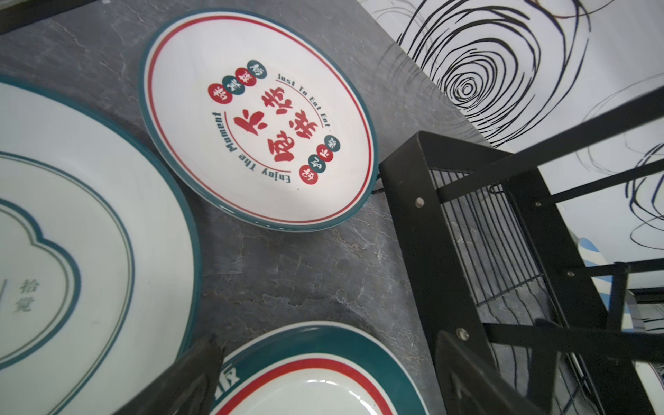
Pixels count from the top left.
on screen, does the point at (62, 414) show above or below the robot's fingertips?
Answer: Below.
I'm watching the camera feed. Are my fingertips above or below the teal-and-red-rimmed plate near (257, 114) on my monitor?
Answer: Below.
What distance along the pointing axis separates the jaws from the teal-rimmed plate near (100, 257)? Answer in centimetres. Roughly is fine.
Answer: 4 centimetres.
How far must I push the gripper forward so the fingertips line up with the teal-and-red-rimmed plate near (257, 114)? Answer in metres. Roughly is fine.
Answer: 0.16 metres.
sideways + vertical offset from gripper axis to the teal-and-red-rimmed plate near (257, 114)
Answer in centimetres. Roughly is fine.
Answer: Left 7 centimetres, up 6 centimetres.
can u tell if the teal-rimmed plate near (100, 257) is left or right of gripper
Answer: Left.
